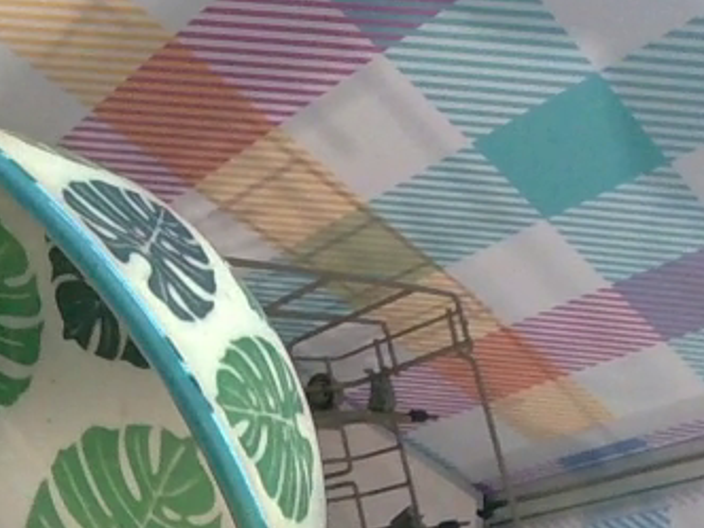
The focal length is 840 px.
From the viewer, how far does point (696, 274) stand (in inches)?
24.21

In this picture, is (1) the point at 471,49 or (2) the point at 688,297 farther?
(2) the point at 688,297

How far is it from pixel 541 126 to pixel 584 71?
1.78 inches

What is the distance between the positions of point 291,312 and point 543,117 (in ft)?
0.878

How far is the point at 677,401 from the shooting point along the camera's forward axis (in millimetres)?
744

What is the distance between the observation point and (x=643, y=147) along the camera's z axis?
530 millimetres

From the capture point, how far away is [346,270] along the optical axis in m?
0.642

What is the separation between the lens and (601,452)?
82.1cm

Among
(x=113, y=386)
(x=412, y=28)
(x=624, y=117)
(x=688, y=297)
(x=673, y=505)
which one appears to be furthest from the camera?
(x=673, y=505)

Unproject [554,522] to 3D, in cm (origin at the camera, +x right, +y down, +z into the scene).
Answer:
(20.8, 26.7, 86.5)

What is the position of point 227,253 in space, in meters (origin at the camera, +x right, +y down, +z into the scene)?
(-0.096, -0.008, 0.637)

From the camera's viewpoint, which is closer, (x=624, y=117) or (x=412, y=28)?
(x=412, y=28)

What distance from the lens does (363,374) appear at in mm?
686

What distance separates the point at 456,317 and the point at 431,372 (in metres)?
0.086

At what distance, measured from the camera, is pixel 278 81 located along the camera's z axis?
512 mm

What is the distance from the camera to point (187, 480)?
141 mm

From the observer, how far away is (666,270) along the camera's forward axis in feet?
2.019

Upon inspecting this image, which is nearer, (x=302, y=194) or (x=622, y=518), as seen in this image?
(x=302, y=194)

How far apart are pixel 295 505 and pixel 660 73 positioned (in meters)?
0.459

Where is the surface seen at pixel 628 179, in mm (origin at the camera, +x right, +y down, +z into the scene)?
(177, -54, 552)

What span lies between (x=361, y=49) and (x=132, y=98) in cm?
15.2

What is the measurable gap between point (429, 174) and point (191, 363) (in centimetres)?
49.0

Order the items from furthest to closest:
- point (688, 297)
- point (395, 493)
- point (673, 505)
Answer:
point (673, 505), point (395, 493), point (688, 297)
